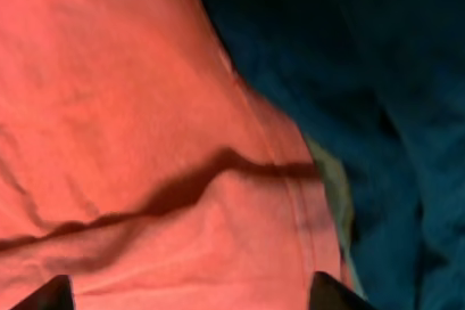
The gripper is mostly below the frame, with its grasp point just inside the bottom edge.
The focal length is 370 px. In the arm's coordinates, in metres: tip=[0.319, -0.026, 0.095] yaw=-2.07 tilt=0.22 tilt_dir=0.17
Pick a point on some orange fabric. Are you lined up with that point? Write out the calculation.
Orange fabric: pixel (57, 145)
Spot straight below the gripper: (217, 182)
Gap right in the picture ≈ -0.090 m
Gap up in the picture ≈ 0.017 m
Picture right, in the arm's axes = (cos(yaw), sin(yaw)) = (cos(-2.07), sin(-2.07)) = (-0.479, -0.878)
Picture up, in the arm's axes = (-sin(yaw), cos(yaw)) = (0.878, -0.479)
Move = gap right × picture right + gap up × picture up = -0.090 × (-0.479, -0.878) + 0.017 × (0.878, -0.479) = (0.058, 0.071) m
Goal = tip + move = (0.319, -0.026) + (0.058, 0.071) = (0.377, 0.045) m
Distance to move = √(0.058² + 0.071²) = 0.092 m
Lined up (within 0.02 m)? 0.092 ≥ 0.02, so no
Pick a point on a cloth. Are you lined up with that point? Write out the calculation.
Cloth: pixel (398, 51)
Spot straight below the gripper: (217, 182)
Gap right in the picture ≈ 0.073 m
Gap up in the picture ≈ 0.066 m
Picture right, in the arm's axes = (cos(yaw), sin(yaw)) = (cos(-2.07), sin(-2.07)) = (-0.479, -0.878)
Picture up, in the arm's axes = (-sin(yaw), cos(yaw)) = (0.878, -0.479)
Move = gap right × picture right + gap up × picture up = 0.073 × (-0.479, -0.878) + 0.066 × (0.878, -0.479) = (0.023, -0.096) m
Goal = tip + move = (0.319, -0.026) + (0.023, -0.096) = (0.342, -0.122) m
Distance to move = √(0.023² + (-0.096)²) = 0.099 m
Lined up (within 0.02 m)? 0.099 ≥ 0.02, so no
